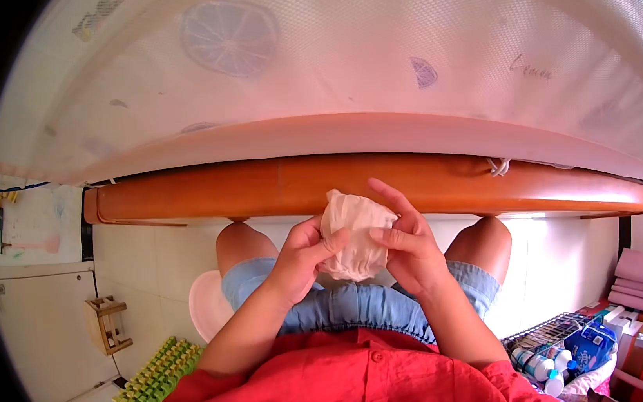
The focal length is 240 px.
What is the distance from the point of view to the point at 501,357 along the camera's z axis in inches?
7.89

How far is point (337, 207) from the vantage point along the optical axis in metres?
0.262

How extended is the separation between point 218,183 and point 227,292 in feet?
0.852

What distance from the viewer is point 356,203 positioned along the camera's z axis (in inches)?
10.12

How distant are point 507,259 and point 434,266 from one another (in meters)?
0.363

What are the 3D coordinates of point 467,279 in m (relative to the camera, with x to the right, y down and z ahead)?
(0.290, 0.156, 0.400)

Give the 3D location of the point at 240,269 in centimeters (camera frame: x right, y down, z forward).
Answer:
(-18.3, 14.7, 49.7)

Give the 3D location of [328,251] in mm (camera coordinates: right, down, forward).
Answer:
(7, 52, 246)

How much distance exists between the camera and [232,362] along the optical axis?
0.227 metres

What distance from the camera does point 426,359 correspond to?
19.1 cm

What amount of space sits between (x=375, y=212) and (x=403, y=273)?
82 millimetres

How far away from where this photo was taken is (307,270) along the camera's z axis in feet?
0.789

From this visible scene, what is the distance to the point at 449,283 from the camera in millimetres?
230

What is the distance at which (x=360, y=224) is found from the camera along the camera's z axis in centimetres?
25.2

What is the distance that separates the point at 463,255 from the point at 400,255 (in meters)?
0.271

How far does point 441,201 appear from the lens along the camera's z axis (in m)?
0.341
